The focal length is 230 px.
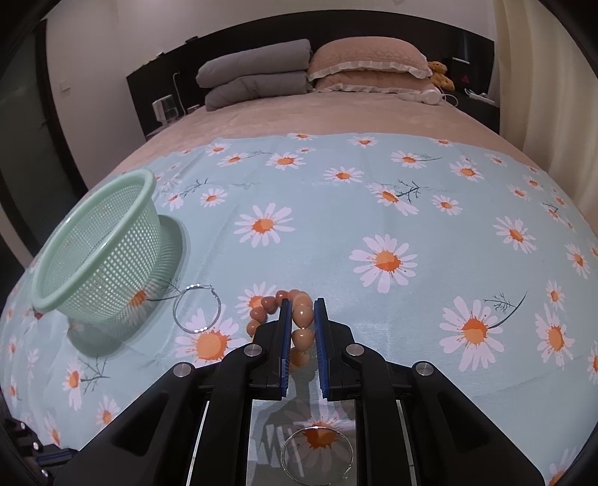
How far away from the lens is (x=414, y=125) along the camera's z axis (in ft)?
1.519

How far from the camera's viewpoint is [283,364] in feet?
0.246

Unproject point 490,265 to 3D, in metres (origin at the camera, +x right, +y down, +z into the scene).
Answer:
(0.185, 0.017, 0.163)

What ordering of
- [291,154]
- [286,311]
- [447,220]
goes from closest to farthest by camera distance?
[286,311], [447,220], [291,154]

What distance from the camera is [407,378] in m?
0.067

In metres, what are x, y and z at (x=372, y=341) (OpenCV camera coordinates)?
(0.051, 0.064, 0.143)

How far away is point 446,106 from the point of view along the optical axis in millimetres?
721

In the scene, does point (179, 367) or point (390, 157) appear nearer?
point (179, 367)

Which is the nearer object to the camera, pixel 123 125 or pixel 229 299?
pixel 229 299

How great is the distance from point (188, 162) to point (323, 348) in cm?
47.3

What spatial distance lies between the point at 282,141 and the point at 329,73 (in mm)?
894

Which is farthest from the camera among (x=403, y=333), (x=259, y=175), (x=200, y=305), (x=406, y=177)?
(x=259, y=175)

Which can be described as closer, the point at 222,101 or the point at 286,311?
the point at 286,311

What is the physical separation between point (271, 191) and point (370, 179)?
13.1cm

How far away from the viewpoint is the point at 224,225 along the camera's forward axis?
0.249m

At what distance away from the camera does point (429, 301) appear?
155 millimetres

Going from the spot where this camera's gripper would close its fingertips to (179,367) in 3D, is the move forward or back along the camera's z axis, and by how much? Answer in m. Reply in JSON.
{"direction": "back", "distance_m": 0.063}

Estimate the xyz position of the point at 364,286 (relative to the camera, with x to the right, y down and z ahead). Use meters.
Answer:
(0.052, 0.030, 0.175)

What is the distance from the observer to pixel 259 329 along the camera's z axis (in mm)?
96

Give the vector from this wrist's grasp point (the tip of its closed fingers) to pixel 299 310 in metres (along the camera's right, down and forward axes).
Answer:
(0.000, -0.005, -0.014)

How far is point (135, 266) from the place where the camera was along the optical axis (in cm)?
17.2

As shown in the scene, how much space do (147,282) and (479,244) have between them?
348mm

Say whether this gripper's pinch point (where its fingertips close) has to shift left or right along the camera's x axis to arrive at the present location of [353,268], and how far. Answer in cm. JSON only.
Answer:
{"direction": "right", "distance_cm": 4.5}

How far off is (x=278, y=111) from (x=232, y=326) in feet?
2.396

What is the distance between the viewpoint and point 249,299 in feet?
0.594

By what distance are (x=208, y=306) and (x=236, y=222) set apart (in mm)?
106

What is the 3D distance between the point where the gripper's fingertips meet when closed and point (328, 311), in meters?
0.043
